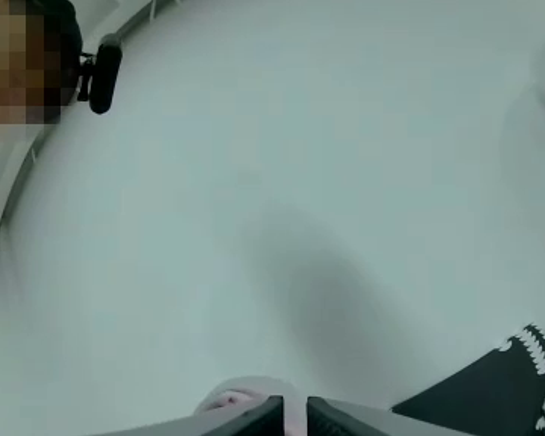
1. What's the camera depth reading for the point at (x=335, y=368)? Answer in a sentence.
The distance between the camera and the point at (x=335, y=368) comes out to 53.1 cm.
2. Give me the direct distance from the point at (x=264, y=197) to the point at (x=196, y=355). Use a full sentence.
The point at (x=196, y=355) lies at a distance from the point at (x=264, y=197) of about 56.6 cm.
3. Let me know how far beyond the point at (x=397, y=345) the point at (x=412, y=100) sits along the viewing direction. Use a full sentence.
Depth-wise, the point at (x=412, y=100) exceeds the point at (x=397, y=345) by 14.9 cm.
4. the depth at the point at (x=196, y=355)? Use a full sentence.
Relative to the camera, the point at (x=196, y=355) sits at a depth of 65.6 cm.
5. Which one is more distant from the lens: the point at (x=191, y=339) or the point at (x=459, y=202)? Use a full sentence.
Comparing the point at (x=191, y=339) with the point at (x=459, y=202), the object at greater depth is the point at (x=191, y=339).
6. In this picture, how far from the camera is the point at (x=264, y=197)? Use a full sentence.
The point at (x=264, y=197) lies at roughly 71.5 cm from the camera.
